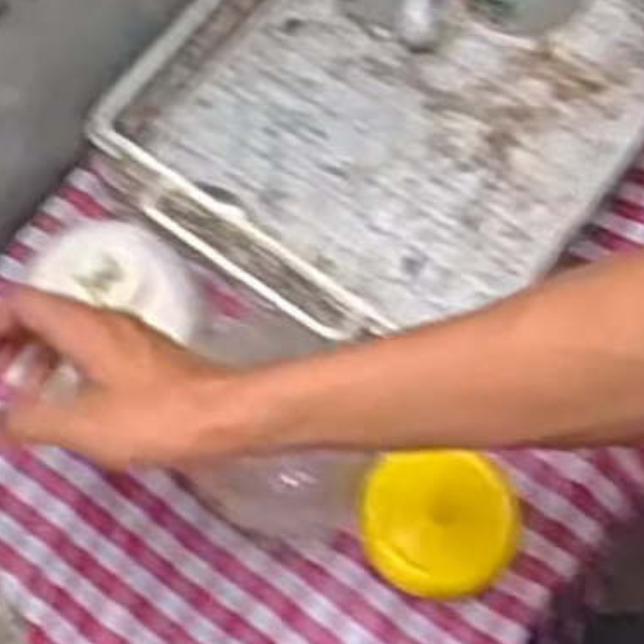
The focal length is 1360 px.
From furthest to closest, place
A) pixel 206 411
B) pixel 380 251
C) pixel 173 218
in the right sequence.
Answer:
pixel 380 251, pixel 173 218, pixel 206 411

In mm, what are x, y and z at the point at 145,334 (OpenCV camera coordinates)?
(-78, 5, 604)

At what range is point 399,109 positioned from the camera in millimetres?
851

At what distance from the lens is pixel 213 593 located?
0.75 metres

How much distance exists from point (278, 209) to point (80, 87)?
141 mm

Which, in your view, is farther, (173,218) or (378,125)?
(378,125)

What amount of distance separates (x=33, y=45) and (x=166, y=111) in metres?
0.14

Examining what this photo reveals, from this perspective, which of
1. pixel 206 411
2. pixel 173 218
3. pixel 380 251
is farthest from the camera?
pixel 380 251

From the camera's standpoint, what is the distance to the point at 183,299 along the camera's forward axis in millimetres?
755

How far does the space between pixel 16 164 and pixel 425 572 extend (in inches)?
12.77

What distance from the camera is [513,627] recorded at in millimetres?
733

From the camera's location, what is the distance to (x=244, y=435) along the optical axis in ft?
1.88

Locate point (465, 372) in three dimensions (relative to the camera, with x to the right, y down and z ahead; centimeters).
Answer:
(5.6, 1.9, 54.9)

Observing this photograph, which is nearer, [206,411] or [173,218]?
[206,411]

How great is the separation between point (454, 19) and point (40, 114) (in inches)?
11.12

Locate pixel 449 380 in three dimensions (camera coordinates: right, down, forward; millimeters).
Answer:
(50, 23, 551)

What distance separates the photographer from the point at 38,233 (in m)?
0.80

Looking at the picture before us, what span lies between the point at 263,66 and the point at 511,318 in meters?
0.37

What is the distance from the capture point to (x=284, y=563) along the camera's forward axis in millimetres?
751

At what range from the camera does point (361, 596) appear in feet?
2.43

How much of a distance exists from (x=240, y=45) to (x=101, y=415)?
1.191 ft

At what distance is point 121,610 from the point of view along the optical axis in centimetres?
73.9

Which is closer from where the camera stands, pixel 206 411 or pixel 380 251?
pixel 206 411
